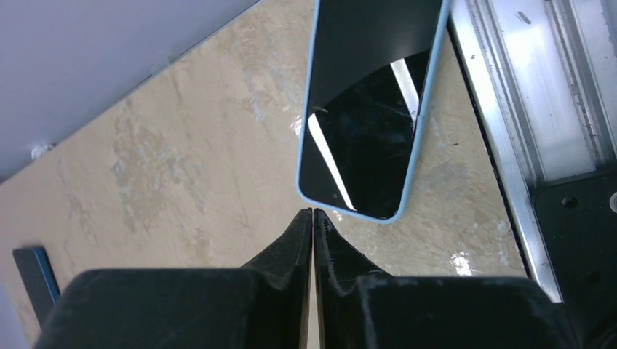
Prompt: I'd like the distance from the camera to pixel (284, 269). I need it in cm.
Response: 8.0

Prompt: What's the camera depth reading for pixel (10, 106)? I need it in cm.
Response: 29.5

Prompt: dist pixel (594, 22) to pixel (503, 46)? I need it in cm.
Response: 3.6

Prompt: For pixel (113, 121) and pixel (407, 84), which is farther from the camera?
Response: pixel (113, 121)

